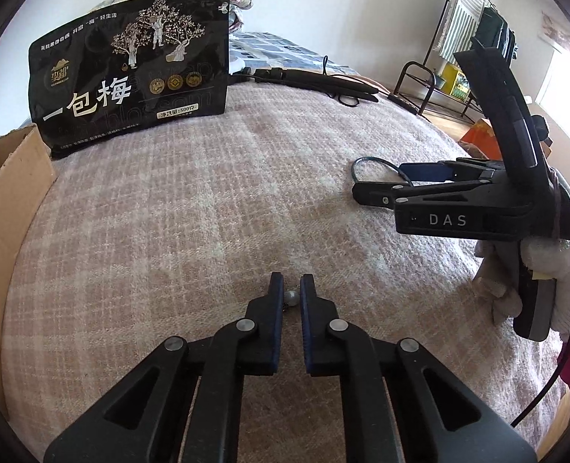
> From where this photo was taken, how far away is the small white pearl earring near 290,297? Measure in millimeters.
118 mm
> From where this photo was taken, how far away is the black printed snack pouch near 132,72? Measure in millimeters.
150 mm
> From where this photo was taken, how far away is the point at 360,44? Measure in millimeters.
1266 mm
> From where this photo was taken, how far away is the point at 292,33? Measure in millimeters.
1101 mm
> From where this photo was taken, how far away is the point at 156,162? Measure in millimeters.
168 mm
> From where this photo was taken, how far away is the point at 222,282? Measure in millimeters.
120 mm
